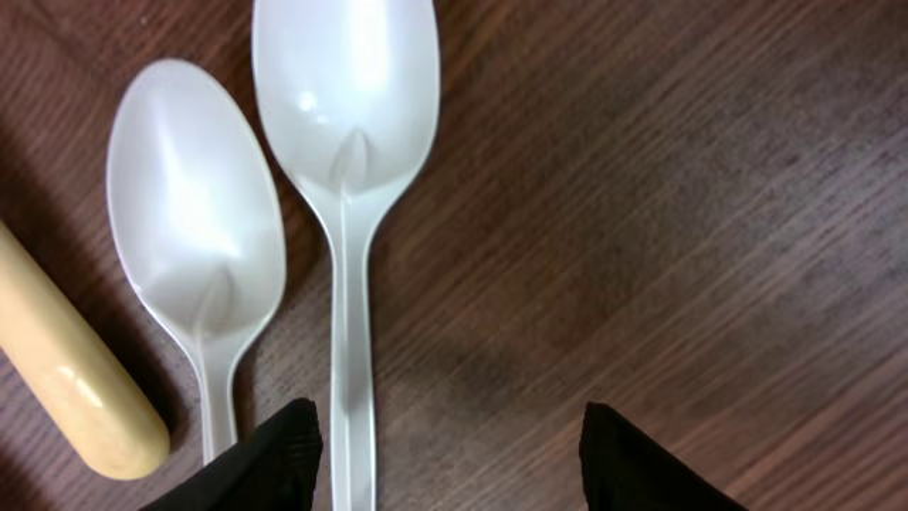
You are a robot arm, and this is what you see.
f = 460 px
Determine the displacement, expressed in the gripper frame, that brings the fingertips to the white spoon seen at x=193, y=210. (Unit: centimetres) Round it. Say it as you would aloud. left by five centimetres, then up by four centimetres, then forward by two centimetres
